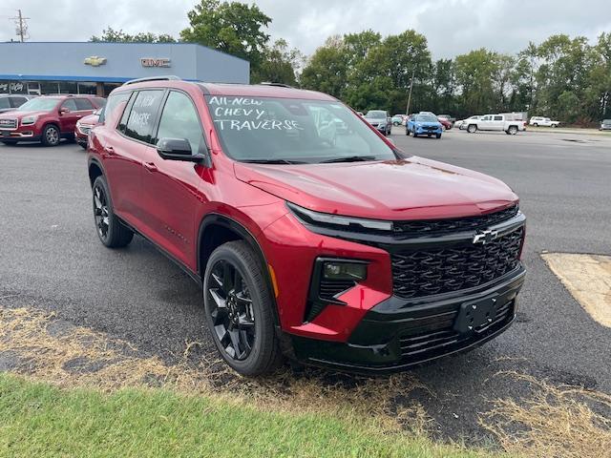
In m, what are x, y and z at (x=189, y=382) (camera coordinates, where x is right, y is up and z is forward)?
(-0.72, -0.95, 3.01)

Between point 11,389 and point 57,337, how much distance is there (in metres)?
0.76

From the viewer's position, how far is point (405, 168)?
3395 mm

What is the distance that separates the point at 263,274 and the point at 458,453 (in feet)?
4.46

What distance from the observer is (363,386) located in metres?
3.06

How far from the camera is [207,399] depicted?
278 cm

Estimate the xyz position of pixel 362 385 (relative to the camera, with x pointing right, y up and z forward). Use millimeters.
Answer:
(360, -988, 3086)

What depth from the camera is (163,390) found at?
286cm

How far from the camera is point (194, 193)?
11.0 ft

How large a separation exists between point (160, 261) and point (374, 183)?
3150mm

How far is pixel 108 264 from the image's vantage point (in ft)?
16.7

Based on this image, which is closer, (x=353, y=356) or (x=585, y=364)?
(x=353, y=356)

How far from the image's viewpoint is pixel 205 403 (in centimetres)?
274

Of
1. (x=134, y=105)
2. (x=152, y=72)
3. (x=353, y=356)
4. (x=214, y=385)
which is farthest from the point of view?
(x=152, y=72)

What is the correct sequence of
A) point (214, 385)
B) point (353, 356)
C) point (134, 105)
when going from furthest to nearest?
point (134, 105) > point (214, 385) > point (353, 356)

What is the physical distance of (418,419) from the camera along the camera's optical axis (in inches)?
109

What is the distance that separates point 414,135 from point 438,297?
3102 centimetres

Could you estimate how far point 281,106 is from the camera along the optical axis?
13.0 feet

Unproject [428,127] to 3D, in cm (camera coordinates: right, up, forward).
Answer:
(776, 643, 3084)

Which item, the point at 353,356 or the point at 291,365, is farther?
the point at 291,365

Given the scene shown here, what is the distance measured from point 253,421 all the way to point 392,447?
2.40 ft

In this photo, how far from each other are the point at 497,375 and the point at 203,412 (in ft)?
6.30
